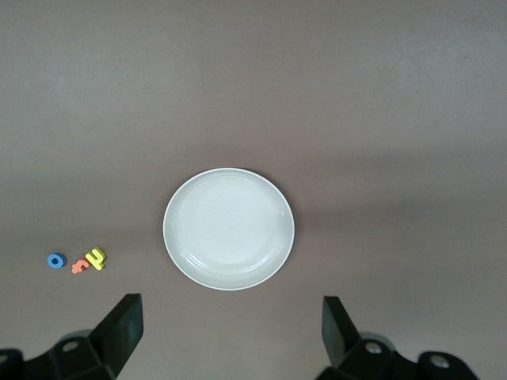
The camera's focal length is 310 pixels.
Centering the tool tip on the plate at x=230, y=221 calls for a sideways translation of 26 mm to the left.
The fingertips would draw even with the plate at x=230, y=221 after a forward move of 316 mm.
